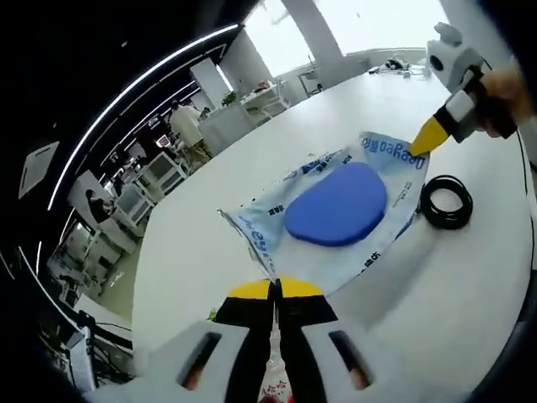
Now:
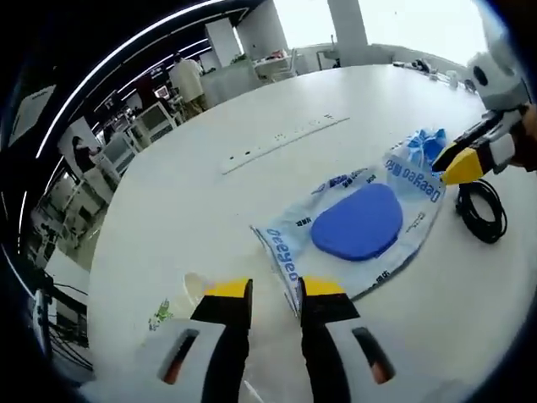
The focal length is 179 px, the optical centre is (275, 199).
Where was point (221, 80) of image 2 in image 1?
[218, 121]
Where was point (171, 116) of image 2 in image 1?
[176, 163]
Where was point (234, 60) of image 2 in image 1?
[225, 99]
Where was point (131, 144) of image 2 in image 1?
[142, 193]
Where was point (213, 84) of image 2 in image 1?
[211, 126]
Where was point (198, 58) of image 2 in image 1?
[190, 101]
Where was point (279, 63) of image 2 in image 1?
[267, 94]
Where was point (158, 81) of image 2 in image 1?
[157, 131]
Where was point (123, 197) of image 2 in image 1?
[154, 245]
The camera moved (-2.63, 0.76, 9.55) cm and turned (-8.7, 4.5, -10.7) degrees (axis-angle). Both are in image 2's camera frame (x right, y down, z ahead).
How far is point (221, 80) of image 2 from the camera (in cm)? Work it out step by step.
Same point in image 1: (218, 121)
Lens distortion: too large to triangulate
Depth by eye ≈ 115.0 cm
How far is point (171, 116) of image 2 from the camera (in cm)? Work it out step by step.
Same point in image 1: (176, 163)
Lens distortion: too large to triangulate
Depth by eye ≈ 190.9 cm
